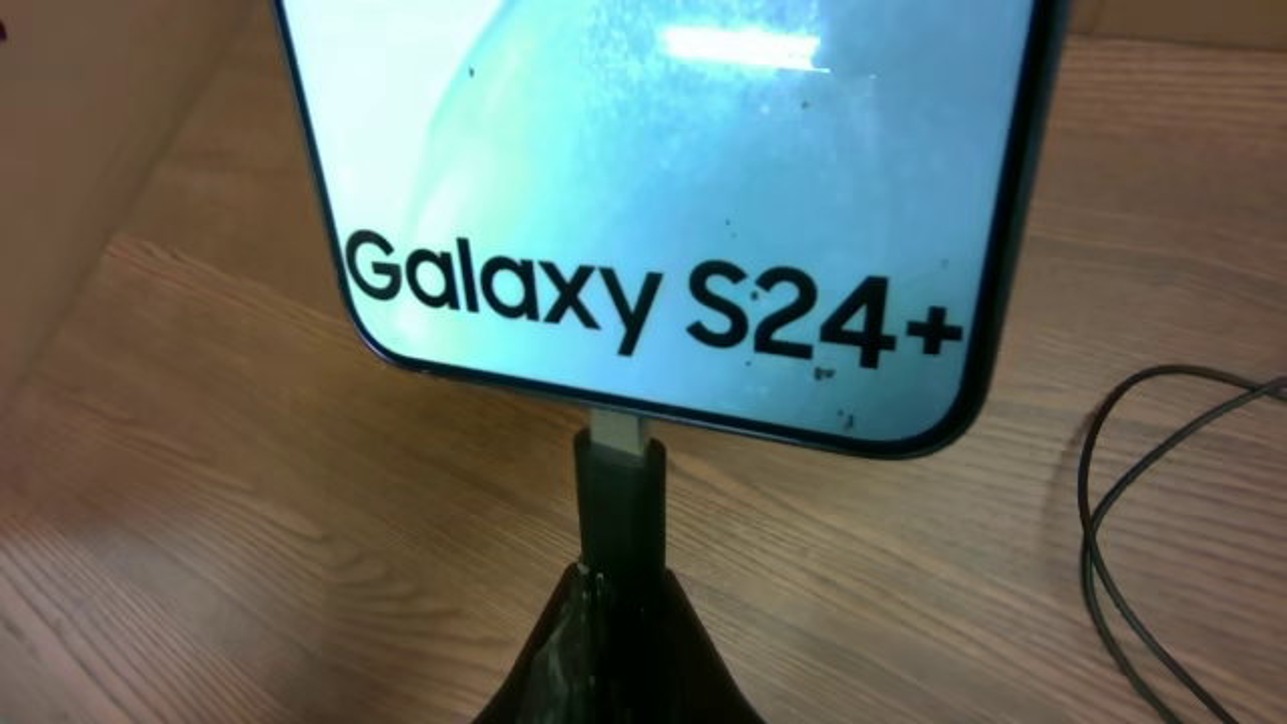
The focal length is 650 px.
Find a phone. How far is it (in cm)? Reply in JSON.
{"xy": [676, 198], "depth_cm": 6.1}
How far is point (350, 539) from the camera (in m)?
0.51
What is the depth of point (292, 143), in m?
0.68
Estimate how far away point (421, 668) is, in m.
0.46
